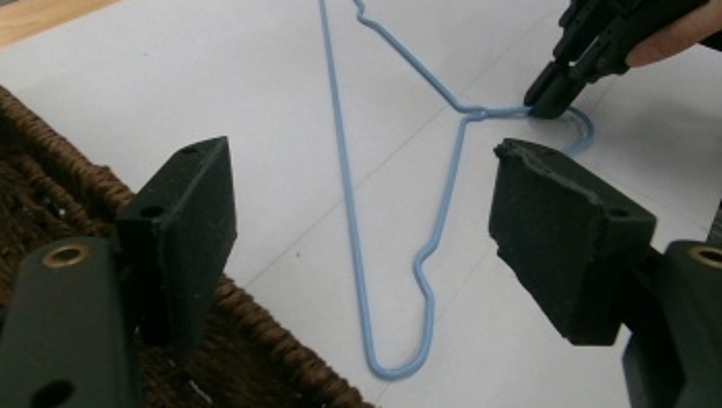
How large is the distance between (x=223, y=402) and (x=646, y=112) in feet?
1.314

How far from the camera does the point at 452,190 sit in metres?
0.311

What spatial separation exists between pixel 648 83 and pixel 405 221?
0.293 meters

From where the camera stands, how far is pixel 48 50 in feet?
1.135

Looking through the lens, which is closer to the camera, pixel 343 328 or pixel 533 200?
pixel 533 200

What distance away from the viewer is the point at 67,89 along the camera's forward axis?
0.322m

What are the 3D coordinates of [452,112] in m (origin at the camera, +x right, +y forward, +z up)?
(0.072, 0.363, 0.073)

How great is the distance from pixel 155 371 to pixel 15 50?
0.303 meters

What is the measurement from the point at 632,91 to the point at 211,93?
363 mm

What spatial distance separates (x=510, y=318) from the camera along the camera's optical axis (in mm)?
257

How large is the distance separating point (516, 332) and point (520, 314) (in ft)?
0.041

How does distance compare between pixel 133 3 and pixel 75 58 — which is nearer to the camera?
pixel 75 58

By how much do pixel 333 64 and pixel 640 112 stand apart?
26.4 centimetres

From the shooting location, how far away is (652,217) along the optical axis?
0.258 ft

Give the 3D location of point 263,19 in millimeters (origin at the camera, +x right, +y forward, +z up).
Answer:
(-91, 411, 171)

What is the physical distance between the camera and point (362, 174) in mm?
310

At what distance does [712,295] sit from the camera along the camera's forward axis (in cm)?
6.6

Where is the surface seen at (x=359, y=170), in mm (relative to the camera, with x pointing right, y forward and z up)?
(-1, 311, 23)

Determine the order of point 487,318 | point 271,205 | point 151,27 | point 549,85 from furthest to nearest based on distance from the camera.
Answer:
1. point 151,27
2. point 549,85
3. point 271,205
4. point 487,318

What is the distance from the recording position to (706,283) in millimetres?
68

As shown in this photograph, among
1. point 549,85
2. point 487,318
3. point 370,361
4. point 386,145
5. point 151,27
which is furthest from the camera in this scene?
point 151,27

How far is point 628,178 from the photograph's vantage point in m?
0.341

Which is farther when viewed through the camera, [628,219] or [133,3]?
[133,3]
